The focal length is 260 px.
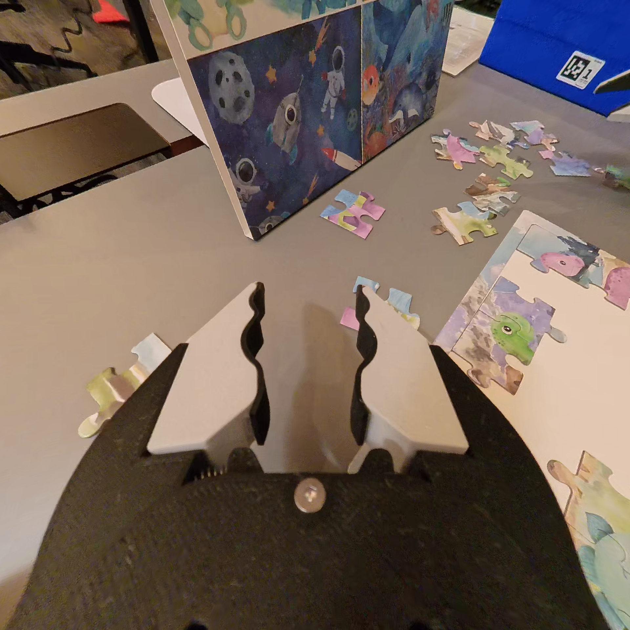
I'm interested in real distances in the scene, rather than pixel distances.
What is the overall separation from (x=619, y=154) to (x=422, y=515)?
520 mm

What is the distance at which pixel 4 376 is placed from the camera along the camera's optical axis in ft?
0.513

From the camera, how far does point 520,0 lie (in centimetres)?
35.2

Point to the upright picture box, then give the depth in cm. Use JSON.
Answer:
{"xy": [300, 119], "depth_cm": 19.6}

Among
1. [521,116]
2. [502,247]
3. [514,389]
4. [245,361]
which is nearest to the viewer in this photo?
[245,361]

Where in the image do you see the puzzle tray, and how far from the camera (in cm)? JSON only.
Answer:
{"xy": [562, 402], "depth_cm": 17.8}

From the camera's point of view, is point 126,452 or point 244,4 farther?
point 244,4

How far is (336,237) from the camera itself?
9.04 inches

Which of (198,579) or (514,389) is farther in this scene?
(514,389)

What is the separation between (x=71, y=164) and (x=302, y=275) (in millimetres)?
238

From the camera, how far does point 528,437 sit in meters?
0.166

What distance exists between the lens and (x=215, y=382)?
0.078 metres

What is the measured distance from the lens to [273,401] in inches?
6.44

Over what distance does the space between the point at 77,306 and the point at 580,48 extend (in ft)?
2.099

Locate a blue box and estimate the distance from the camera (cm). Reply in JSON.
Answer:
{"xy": [545, 51], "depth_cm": 36.9}

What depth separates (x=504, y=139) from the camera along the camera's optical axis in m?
0.325

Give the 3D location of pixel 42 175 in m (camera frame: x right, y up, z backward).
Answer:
(-0.238, 0.122, -0.231)

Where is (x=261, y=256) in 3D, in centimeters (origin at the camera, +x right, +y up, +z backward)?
(-4.4, 4.8, -21.4)

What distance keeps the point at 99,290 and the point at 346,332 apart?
17.8 centimetres

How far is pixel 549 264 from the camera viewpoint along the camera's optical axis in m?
0.236
